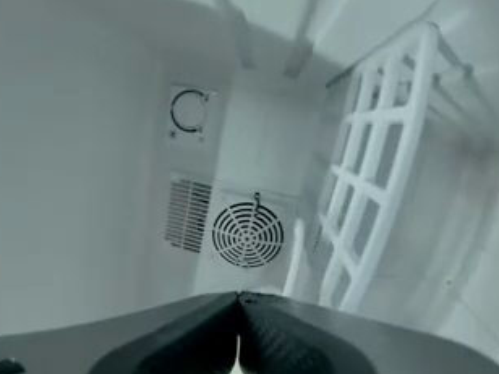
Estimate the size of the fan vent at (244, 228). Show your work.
Real size ≈ 8.1 cm
Edge pixels: (228, 205), (267, 263)
Size in pixels = √((267 - 228)² + (263 - 205)²) = 70 px
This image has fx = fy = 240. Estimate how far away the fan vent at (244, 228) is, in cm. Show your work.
Depth = focal length × real size / size in pixels = 240 × 8.1 / 70 = 27.8 cm
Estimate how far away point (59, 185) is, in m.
0.14
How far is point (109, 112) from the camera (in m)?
0.18
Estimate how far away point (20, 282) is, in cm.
12.0
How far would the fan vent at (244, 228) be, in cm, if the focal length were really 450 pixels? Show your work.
Depth = focal length × real size / size in pixels = 450 × 8.1 / 70 = 52.1 cm
